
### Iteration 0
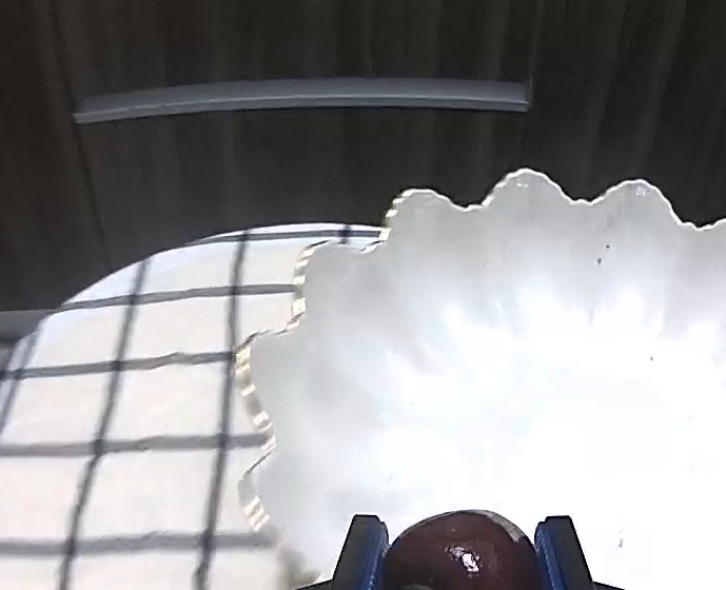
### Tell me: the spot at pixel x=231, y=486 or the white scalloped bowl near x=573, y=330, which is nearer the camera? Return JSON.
{"result": "spot at pixel x=231, y=486"}


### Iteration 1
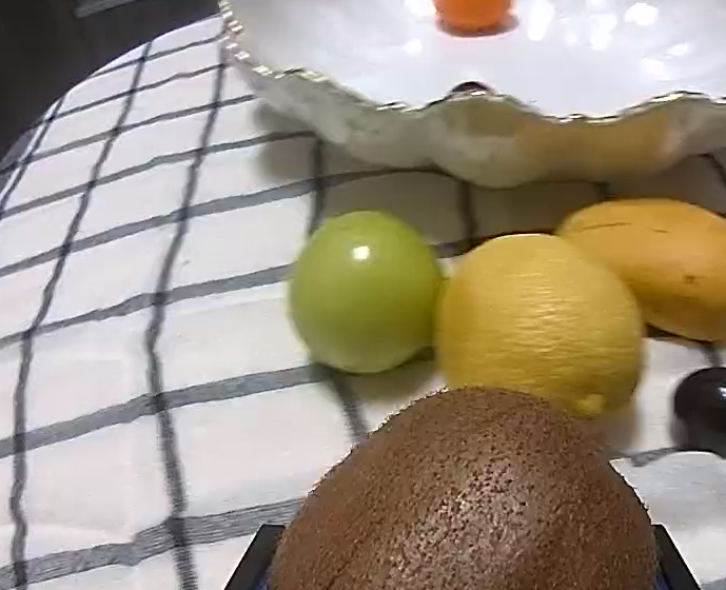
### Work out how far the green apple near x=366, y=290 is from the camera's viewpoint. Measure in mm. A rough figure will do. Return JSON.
{"result_mm": 179}


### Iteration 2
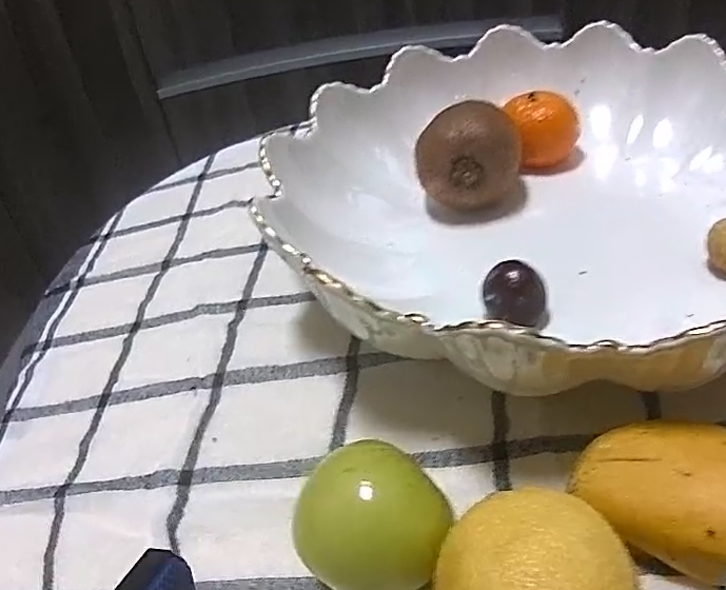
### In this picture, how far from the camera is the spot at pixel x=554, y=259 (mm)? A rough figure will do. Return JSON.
{"result_mm": 292}

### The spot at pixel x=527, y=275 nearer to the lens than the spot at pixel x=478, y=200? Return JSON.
{"result": true}

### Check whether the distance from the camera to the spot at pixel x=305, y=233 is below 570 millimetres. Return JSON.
{"result": true}


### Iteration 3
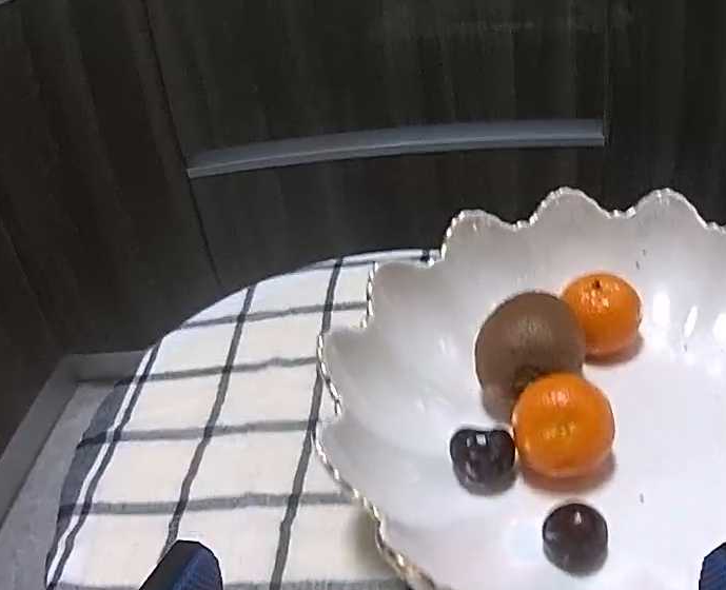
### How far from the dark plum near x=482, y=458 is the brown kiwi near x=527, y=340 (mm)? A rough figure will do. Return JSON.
{"result_mm": 60}


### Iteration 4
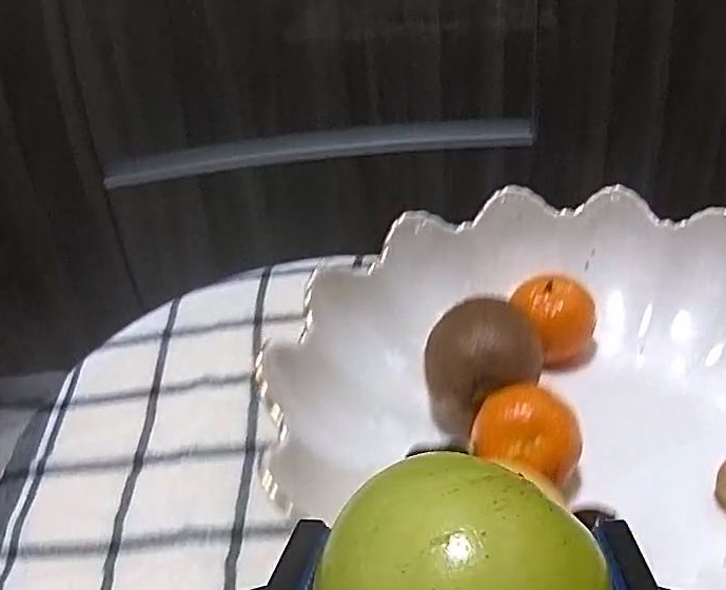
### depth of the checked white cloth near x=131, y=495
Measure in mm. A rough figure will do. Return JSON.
{"result_mm": 297}

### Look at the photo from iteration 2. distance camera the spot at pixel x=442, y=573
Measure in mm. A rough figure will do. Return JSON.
{"result_mm": 152}

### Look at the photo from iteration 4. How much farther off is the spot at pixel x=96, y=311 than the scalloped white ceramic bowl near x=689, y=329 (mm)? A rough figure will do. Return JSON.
{"result_mm": 659}

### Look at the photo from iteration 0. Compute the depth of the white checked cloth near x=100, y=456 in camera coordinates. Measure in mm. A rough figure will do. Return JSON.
{"result_mm": 276}

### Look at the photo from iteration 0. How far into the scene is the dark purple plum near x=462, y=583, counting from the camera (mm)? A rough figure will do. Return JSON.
{"result_mm": 97}

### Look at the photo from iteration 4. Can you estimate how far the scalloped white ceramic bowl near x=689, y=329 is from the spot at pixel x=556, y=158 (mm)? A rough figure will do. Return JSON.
{"result_mm": 550}

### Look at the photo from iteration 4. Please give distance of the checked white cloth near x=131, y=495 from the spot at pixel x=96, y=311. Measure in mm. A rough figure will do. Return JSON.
{"result_mm": 755}

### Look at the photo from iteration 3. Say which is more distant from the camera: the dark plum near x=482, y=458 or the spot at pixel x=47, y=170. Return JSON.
{"result": "spot at pixel x=47, y=170"}

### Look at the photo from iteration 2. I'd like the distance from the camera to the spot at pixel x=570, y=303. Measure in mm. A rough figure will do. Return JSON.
{"result_mm": 266}

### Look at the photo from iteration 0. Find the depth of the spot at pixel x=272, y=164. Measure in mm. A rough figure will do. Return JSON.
{"result_mm": 833}

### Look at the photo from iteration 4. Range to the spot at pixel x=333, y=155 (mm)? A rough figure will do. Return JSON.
{"result_mm": 832}

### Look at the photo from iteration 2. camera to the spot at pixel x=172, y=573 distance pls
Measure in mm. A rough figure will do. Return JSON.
{"result_mm": 98}

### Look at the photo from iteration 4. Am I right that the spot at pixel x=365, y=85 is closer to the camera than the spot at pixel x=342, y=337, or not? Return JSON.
{"result": false}

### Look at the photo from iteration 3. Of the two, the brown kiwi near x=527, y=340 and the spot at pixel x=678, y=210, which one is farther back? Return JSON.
{"result": "spot at pixel x=678, y=210"}

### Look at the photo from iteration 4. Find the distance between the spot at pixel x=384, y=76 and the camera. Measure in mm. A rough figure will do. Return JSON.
{"result_mm": 778}

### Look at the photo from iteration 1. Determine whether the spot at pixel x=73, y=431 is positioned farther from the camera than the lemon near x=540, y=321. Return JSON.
{"result": true}

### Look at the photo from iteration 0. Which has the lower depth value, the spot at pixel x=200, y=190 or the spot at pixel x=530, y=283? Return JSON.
{"result": "spot at pixel x=530, y=283"}

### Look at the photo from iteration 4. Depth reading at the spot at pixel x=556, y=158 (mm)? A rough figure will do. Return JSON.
{"result_mm": 827}

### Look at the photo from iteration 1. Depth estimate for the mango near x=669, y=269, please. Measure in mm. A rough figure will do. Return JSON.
{"result_mm": 181}

